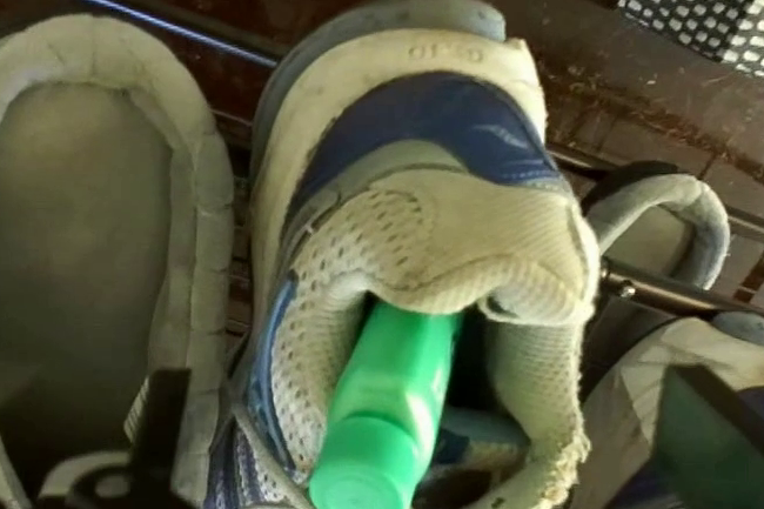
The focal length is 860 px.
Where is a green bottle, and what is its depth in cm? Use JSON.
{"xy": [395, 401], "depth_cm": 19.4}
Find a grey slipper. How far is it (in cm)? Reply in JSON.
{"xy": [73, 250], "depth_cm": 25.5}
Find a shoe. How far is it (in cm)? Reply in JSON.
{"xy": [433, 120], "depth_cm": 20.5}
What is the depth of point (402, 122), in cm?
21.0
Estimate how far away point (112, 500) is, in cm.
11.2
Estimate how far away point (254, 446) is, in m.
0.265
